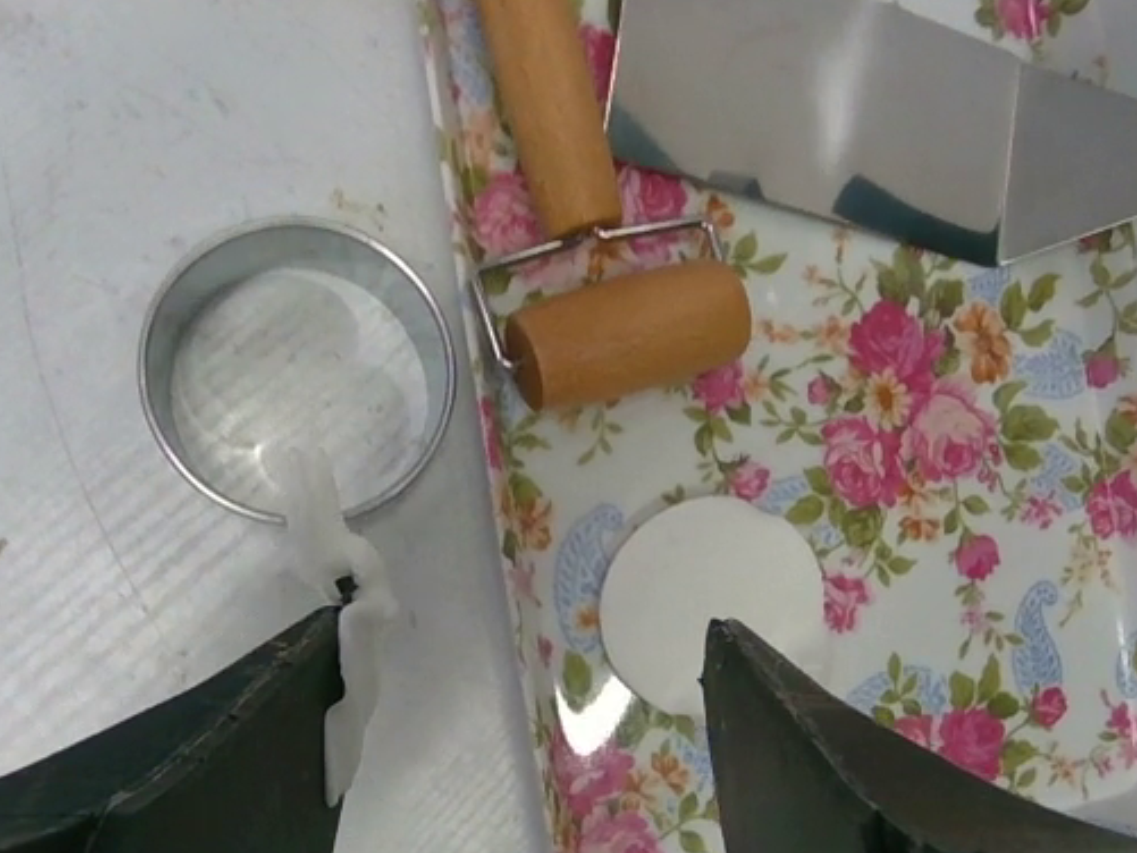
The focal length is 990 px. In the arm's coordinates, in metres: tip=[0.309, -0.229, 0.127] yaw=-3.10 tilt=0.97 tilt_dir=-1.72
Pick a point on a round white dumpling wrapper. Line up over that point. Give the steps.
Round white dumpling wrapper: at (718, 561)
Going straight down, the gripper lands at: (430, 610)
Error right in the picture ≈ 0.079 m
Error up in the picture ≈ 0.014 m
Picture right, in the arm's axes = (cos(yaw), sin(yaw)) = (cos(-3.10), sin(-3.10)) = (-0.999, -0.042)
Picture up, in the arm's axes = (-sin(yaw), cos(yaw)) = (0.042, -0.999)
Move = error right × picture right + error up × picture up = 0.079 × (-0.999, -0.042) + 0.014 × (0.042, -0.999) = (-0.078, -0.017) m
Target = tip + move = (0.309, -0.229) + (-0.078, -0.017) = (0.231, -0.246) m
Length of the move = √((-0.078)² + (-0.017)²) = 0.080 m
Lined up before the move (within 0.02 m)? 0.080 ≥ 0.02, so no
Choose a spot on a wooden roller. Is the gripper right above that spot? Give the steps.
Wooden roller: at (629, 334)
Going straight down, the gripper lands at: (430, 610)
Error right in the picture ≈ 0.044 m
Error up in the picture ≈ 0.069 m
Picture right, in the arm's axes = (cos(yaw), sin(yaw)) = (cos(-3.10), sin(-3.10)) = (-0.999, -0.042)
Picture up, in the arm's axes = (-sin(yaw), cos(yaw)) = (0.042, -0.999)
Move = error right × picture right + error up × picture up = 0.044 × (-0.999, -0.042) + 0.069 × (0.042, -0.999) = (-0.041, -0.071) m
Target = tip + move = (0.309, -0.229) + (-0.041, -0.071) = (0.268, -0.300) m
Length of the move = √((-0.041)² + (-0.071)²) = 0.082 m
Lined up (within 0.02 m)? 0.082 ≥ 0.02, so no
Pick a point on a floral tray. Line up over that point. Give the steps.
Floral tray: at (931, 418)
Going straight down, the gripper lands at: (430, 610)
Error right in the picture ≈ 0.151 m
Error up in the picture ≈ 0.059 m
Picture right, in the arm's axes = (cos(yaw), sin(yaw)) = (cos(-3.10), sin(-3.10)) = (-0.999, -0.042)
Picture up, in the arm's axes = (-sin(yaw), cos(yaw)) = (0.042, -0.999)
Move = error right × picture right + error up × picture up = 0.151 × (-0.999, -0.042) + 0.059 × (0.042, -0.999) = (-0.148, -0.065) m
Target = tip + move = (0.309, -0.229) + (-0.148, -0.065) = (0.161, -0.294) m
Length of the move = √((-0.148)² + (-0.065)²) = 0.162 m
Lined up before the move (within 0.02 m)? 0.162 ≥ 0.02, so no
